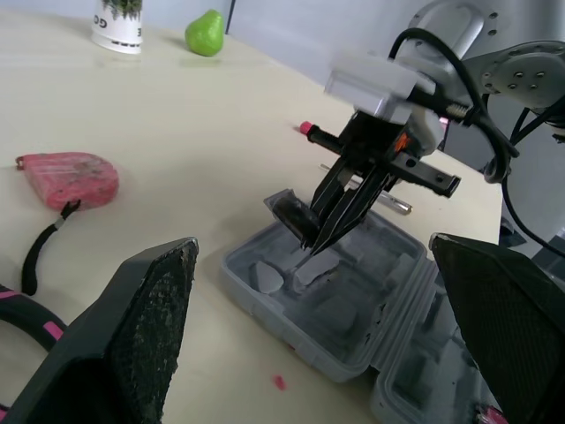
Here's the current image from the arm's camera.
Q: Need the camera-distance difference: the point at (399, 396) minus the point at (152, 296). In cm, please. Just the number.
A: 13.0
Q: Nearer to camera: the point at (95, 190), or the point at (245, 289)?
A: point at (245, 289)
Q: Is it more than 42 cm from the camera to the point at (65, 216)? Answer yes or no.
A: No
